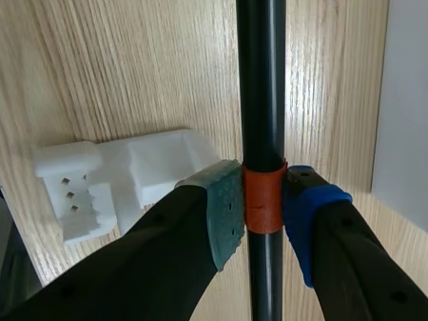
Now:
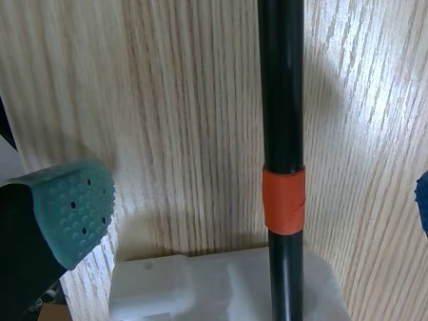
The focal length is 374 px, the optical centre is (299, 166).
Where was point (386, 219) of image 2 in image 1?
hidden
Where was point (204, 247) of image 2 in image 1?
[108, 135]
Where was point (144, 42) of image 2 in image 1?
out of view
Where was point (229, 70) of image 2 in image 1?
out of view
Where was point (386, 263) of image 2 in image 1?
hidden
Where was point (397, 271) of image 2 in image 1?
hidden
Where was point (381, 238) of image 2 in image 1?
hidden
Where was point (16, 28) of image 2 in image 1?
out of view
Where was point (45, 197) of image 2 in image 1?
out of view
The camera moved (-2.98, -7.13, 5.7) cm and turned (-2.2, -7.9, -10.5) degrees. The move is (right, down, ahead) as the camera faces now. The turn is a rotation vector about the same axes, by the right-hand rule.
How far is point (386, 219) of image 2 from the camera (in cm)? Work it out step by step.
Same point in image 1: hidden, so can't triangulate
Depth by eye ≈ 17.2 cm
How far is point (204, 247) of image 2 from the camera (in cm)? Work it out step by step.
Same point in image 1: (108, 135)
Lens distortion: small
With the camera's turn undone = (108, 135) rotated by (2.2, 7.9, 10.5) degrees = (177, 95)
Disparity in y = 95 − 247 = -152 px
Pixels from centre = 95 − 166 = -71 px
Depth = (focal length × move down − pixels from centre × move ahead) / disparity = (374 × (-7.13) − (-71) × 5.7) / (-152) = (-2666.62 − (-404.7)) / (-152) = -2261.92 / (-152) = 14.9 cm
